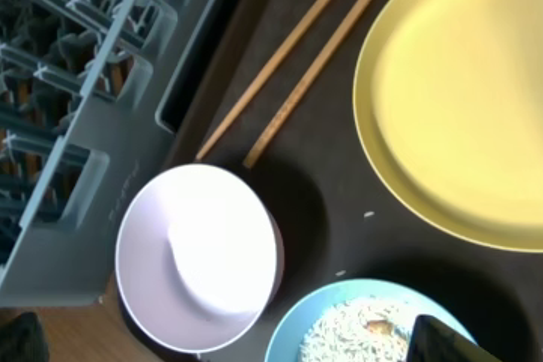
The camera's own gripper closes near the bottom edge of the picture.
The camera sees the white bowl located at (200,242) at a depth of 36.0 centimeters.
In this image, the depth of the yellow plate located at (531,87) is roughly 27.7 centimeters.
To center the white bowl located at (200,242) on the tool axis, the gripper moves 1.7 centimeters to the left and 12.1 centimeters down.
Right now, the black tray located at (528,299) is 24.1 centimeters from the gripper tips.
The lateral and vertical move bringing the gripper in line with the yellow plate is 17.6 centimeters to the right and 0.3 centimeters up.
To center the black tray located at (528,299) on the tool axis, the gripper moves 16.7 centimeters to the right and 9.9 centimeters down.
